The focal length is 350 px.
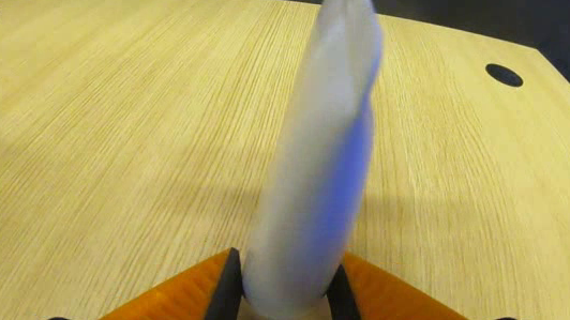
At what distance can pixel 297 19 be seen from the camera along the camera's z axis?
0.429 m

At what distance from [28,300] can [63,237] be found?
59mm

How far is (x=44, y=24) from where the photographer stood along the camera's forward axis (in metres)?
0.391

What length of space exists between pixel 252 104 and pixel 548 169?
299 mm

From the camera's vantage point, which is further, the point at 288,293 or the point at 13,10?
the point at 13,10

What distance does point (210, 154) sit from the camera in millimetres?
252

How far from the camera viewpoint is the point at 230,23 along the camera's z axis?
405 mm

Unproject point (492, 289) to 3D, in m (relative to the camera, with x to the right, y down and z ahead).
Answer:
(0.137, 0.105, 0.184)

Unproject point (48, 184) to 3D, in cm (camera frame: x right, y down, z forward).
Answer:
(-17.7, 2.9, 21.4)

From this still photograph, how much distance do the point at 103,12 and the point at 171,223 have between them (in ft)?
1.357

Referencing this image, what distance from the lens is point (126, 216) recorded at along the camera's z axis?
20.7cm

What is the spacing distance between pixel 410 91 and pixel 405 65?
5.7cm

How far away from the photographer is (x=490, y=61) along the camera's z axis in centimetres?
40.3

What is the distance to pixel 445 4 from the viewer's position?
1.411 ft

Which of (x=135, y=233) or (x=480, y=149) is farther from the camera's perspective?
(x=480, y=149)

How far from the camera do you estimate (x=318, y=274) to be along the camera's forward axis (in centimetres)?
11.9

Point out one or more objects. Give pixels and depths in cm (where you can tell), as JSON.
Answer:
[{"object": "white squeeze tube", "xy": [319, 145]}, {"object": "light wooden table", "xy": [105, 145], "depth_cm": 24.8}]

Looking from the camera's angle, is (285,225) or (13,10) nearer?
(285,225)
